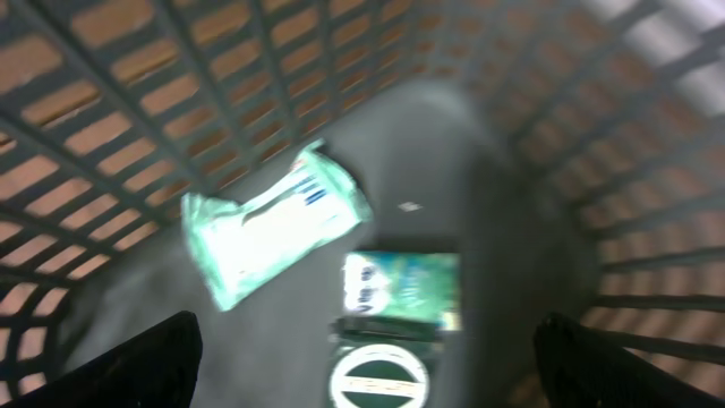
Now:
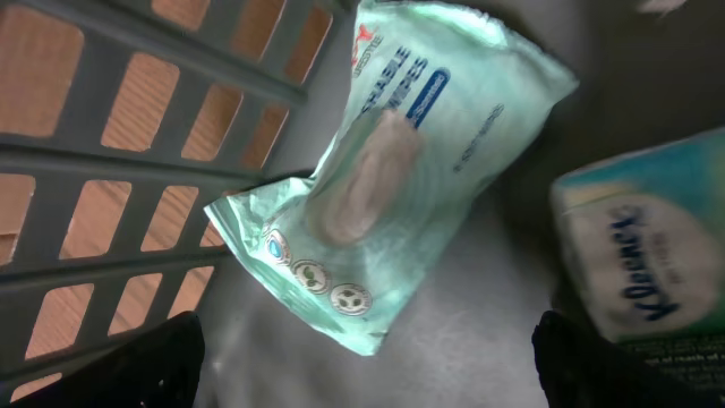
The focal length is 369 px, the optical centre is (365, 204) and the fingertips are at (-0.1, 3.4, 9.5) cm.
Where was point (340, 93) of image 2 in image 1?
[274, 173]
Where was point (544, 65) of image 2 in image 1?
[363, 205]
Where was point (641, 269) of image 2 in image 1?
[366, 292]
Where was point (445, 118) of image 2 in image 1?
[318, 208]
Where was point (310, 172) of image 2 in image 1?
[242, 203]
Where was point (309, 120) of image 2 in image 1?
[253, 178]
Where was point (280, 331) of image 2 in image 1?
[175, 282]
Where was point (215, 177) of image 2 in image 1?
[200, 183]
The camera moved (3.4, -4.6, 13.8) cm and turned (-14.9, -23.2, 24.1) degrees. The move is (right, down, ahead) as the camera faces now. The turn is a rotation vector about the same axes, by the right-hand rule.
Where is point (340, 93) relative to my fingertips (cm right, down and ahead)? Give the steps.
Same point in image 1: (274, 173)
Lens distortion: small
Corrected for the turn = (274, 173) rotated by (14.9, 23.2, -24.1) degrees = (396, 86)
Disparity in x = 396 − 340 = 56 px
Pixels from centre = 396 − 365 = 31 px
Depth = (focal length × move right − pixels from centre × move ahead) / disparity = (369 × 3.4 − 31 × 13.8) / 56 = (1254.6 − 427.8) / 56 = 826.8 / 56 = 14.8 cm
Right of the camera = (x − centre x) × depth / focal length = (340 − 365) × 14.8 / 369 = -1.0 cm
Down from the camera = (y − centre y) × depth / focal length = (93 − 204) × 14.8 / 369 = -4.5 cm
Offset = (right, down, depth) − fingertips = (-1.0, -4.5, 14.8) − (-0.1, 3.4, 9.5) = (-0.9, -7.9, 5.3) cm
Would the fingertips close on that exact spot? no
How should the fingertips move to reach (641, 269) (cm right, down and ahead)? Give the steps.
Same point in image 1: (366, 292)
Lens distortion: small
Corrected for the turn = (366, 292) rotated by (14.9, 23.2, -24.1) degrees = (538, 158)
Disparity in y = 158 − 269 = -111 px
Pixels from centre = 158 − 204 = -46 px
Depth = (focal length × move down − pixels from centre × move ahead) / disparity = (369 × (-4.6) − (-46) × 13.8) / (-111) = (-1697.4 − (-634.8)) / (-111) = -1062.6 / (-111) = 9.6 cm
Right of the camera = (x − centre x) × depth / focal length = (641 − 365) × 9.6 / 369 = 7.2 cm
Down from the camera = (y − centre y) × depth / focal length = (269 − 204) × 9.6 / 369 = 1.7 cm
Offset = (right, down, depth) − fingertips = (7.2, 1.7, 9.6) − (-0.1, 3.4, 9.5) = (7.3, -1.7, 0.1) cm
Would the fingertips close on that exact spot? no
